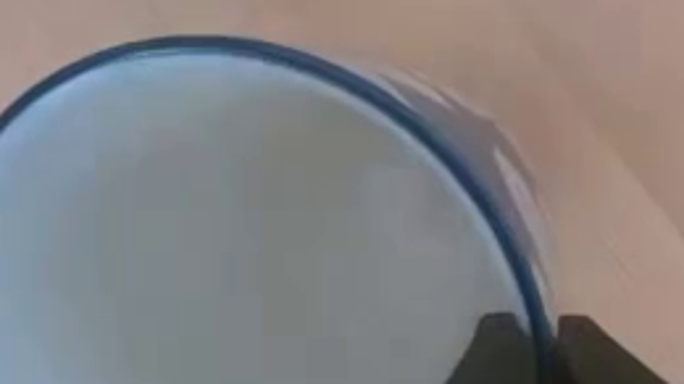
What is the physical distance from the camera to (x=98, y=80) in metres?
0.12

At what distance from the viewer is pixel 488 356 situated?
0.09m

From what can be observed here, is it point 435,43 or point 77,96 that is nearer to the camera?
point 77,96

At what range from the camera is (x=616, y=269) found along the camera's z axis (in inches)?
9.22

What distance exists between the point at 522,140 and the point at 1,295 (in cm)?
14.7

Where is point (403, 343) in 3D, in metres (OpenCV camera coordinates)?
(0.010, 0.024, 0.137)

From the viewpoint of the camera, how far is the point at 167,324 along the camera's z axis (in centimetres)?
13.5

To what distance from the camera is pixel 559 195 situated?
0.768 ft

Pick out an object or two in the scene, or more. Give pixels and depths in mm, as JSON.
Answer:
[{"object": "white mug", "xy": [224, 285], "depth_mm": 136}]

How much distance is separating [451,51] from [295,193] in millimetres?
110

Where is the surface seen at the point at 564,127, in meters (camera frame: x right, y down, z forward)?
(0.061, -0.018, 0.231)

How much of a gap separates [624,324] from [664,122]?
2.32 inches

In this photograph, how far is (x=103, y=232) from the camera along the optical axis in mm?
130

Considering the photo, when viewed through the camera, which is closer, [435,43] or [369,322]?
[369,322]

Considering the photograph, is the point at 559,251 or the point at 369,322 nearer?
the point at 369,322

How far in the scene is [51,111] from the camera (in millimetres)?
119

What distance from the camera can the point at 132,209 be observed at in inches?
5.15

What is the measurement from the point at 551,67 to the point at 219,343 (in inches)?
5.19
